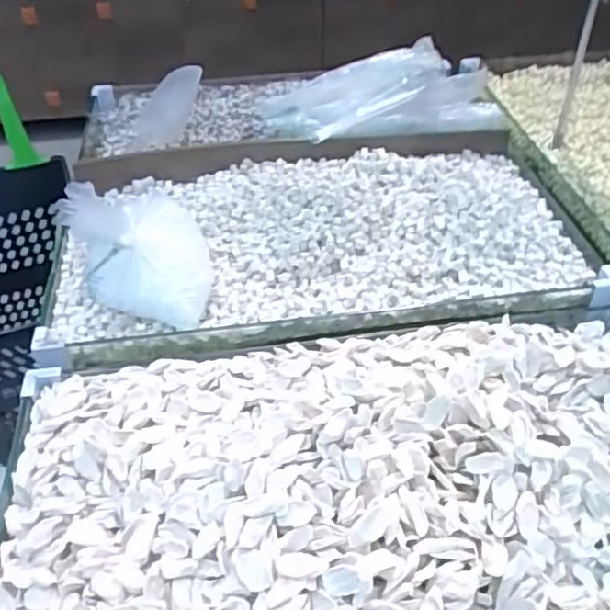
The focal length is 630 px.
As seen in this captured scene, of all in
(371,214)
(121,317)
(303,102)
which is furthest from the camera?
(303,102)

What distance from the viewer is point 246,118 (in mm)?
1158

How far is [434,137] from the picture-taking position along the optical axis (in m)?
1.092

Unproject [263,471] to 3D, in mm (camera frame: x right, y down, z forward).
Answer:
(-37, 147, 556)

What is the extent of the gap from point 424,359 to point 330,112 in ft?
1.854

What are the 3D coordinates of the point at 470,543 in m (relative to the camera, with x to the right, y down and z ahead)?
(0.139, 0.200, 0.526)

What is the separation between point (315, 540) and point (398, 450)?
0.116 m

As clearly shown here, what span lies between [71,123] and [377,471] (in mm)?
2533

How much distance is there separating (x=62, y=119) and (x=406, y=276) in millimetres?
2256

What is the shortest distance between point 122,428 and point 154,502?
9.6 cm

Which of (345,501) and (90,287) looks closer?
(345,501)

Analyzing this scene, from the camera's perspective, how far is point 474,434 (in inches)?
23.20

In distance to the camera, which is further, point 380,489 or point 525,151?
point 525,151

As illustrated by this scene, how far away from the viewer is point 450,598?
495mm

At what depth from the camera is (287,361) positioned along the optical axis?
2.350ft

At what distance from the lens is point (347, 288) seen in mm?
852

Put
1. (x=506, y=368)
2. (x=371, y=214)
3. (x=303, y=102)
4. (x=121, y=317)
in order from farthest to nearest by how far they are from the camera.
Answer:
1. (x=303, y=102)
2. (x=371, y=214)
3. (x=121, y=317)
4. (x=506, y=368)

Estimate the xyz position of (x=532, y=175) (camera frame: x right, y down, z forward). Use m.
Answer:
(0.387, -0.219, 1.069)

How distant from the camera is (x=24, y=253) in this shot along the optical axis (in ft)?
5.099

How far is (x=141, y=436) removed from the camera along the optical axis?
0.625 meters

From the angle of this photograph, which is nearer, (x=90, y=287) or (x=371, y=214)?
(x=90, y=287)

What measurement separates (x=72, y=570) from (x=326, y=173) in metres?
0.662

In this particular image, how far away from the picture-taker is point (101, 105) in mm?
1291
